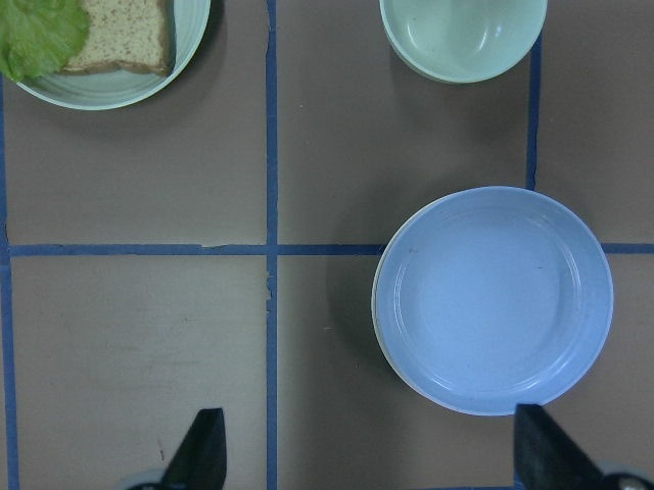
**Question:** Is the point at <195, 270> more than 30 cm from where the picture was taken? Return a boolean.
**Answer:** true

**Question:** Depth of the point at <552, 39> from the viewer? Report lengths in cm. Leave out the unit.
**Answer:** 44

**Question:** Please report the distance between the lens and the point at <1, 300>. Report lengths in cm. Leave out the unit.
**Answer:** 44

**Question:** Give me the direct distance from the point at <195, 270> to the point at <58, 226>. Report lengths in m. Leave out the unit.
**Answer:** 0.13

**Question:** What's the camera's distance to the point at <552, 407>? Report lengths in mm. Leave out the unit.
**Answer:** 479

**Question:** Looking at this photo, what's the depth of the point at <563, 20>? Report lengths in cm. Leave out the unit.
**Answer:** 44

